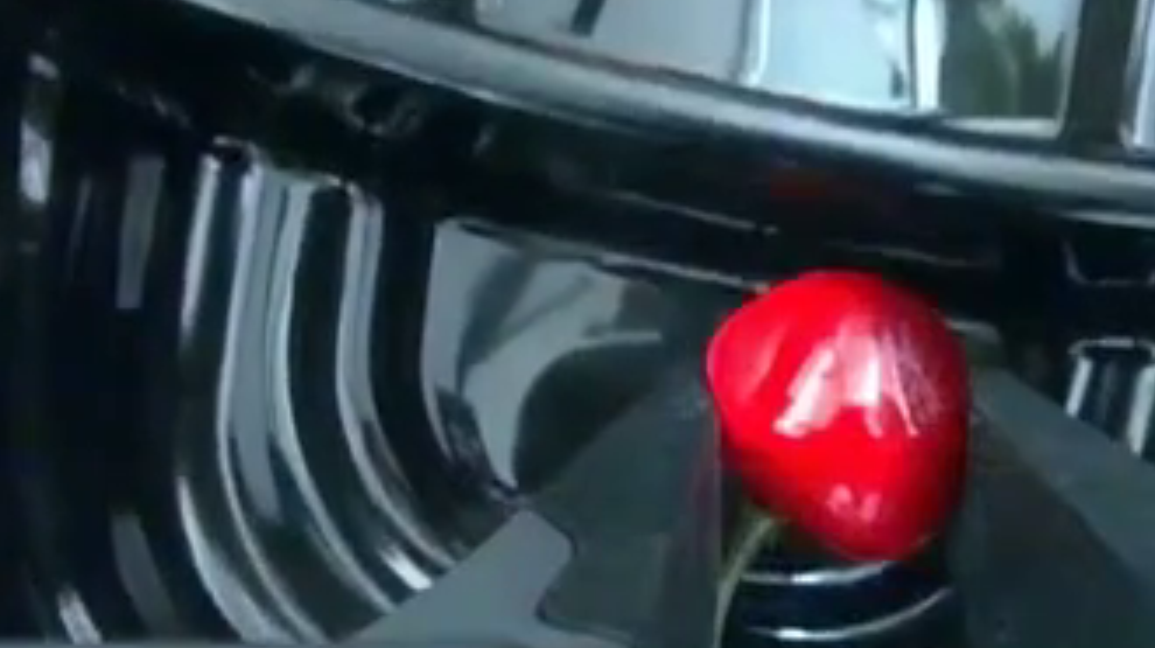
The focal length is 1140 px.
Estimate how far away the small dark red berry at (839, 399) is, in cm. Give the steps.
True size: about 2.5 cm
Endpoints: (826, 275), (856, 558)
Size in the image = sqrt((856 - 826)^2 + (558 - 275)^2) = 285 px
Distance = focal length * true size / size in the image = 1140 * 2.5 / 285 = 10.0 cm
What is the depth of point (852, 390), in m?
0.100
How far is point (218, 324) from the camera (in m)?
0.132
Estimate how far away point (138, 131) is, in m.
0.122
